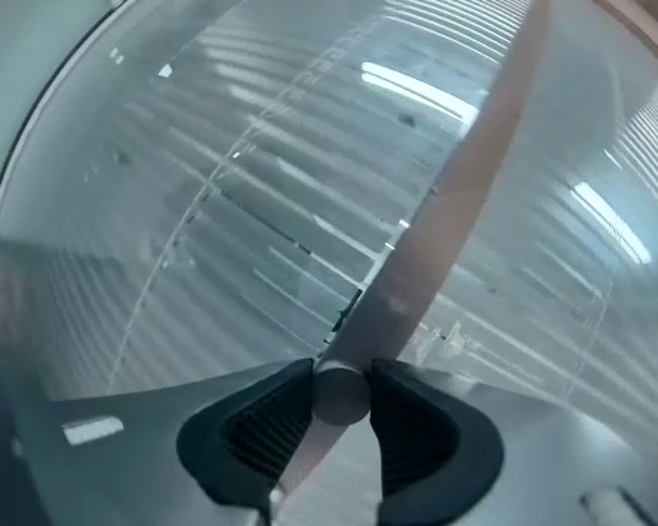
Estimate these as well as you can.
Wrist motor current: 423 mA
[request] From the camera, how far is the spot at (199, 156)? (Unit: centimeters)
[reply] 19.3 centimeters
[request] Tell me the distance from the camera to the spot at (322, 214). (Unit: centimeters)
[reply] 17.3 centimeters
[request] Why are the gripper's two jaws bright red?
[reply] They aren't red; they're black.
[request] Nearer to camera: the spot near (340, 399), or the spot at (178, 255)?
[reply] the spot near (340, 399)
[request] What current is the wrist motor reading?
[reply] The wrist motor current reads 423 mA.
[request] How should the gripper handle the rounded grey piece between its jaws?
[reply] Keep it centred between the jaws and grip it firmly but gently so it doesn't slip.
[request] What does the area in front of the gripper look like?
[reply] It is a shiny, greyish area with curved edges, many parallel streaks and bright light reflections.
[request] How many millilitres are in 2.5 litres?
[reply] 2,500 millilitres
